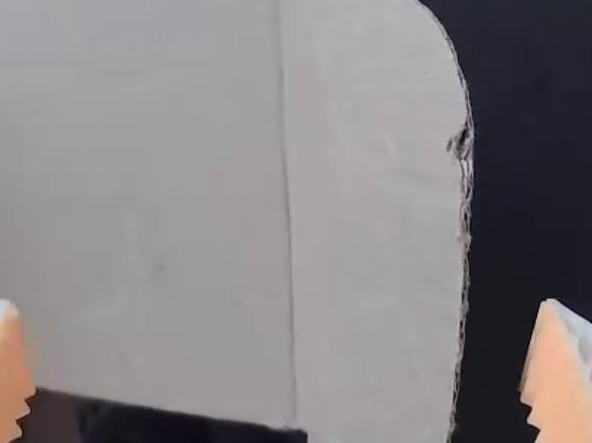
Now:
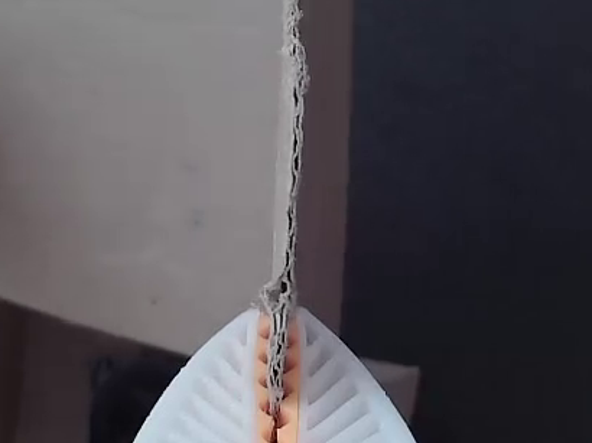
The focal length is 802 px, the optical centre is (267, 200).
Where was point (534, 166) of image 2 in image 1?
[519, 171]
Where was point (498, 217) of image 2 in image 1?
[483, 232]
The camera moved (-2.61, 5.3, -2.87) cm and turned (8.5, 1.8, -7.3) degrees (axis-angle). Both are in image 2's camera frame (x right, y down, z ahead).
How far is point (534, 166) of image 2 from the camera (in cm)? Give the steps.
In image 1: (519, 171)
Lens distortion: too large to triangulate
Depth by eye: about 29.2 cm
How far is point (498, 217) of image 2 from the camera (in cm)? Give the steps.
In image 1: (483, 232)
Lens distortion: too large to triangulate
Depth by eye: about 29.2 cm
